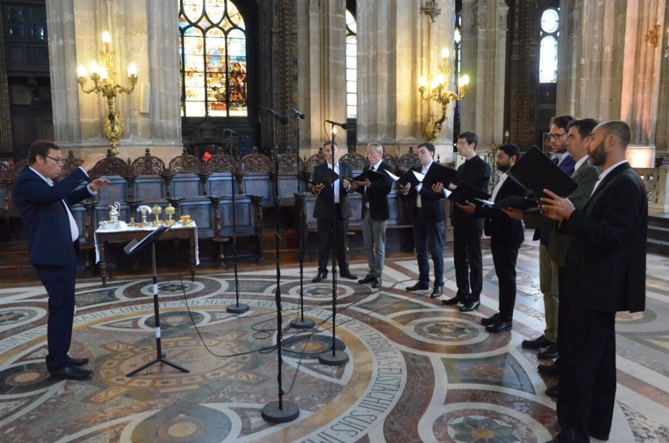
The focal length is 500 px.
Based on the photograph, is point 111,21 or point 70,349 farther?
point 111,21

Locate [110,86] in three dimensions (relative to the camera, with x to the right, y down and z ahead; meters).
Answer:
(-4.13, -2.50, 9.19)

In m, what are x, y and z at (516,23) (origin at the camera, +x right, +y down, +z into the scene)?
(8.65, -9.45, 23.78)

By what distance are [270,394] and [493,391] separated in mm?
1733

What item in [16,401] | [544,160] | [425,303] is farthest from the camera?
[425,303]

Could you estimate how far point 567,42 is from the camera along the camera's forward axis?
15142 mm

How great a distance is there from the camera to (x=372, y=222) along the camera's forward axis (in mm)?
7160

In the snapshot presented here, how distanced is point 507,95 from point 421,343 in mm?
22249

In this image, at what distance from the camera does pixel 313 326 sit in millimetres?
5360

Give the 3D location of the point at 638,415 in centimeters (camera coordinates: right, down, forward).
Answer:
(213, 136, 353)

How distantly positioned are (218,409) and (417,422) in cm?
143

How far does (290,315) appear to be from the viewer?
5811 millimetres

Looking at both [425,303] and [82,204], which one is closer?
[425,303]

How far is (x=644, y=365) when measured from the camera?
14.4 feet

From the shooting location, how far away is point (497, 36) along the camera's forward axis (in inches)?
688

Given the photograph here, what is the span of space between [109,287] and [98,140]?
3788mm

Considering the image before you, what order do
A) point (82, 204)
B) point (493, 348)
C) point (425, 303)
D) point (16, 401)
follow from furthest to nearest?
point (82, 204)
point (425, 303)
point (493, 348)
point (16, 401)

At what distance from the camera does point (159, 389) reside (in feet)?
13.0

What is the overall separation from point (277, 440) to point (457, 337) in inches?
96.5

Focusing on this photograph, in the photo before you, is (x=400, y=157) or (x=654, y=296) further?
(x=400, y=157)

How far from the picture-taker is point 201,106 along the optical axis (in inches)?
854

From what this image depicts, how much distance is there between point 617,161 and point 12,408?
14.6 feet

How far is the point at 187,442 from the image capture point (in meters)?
3.23
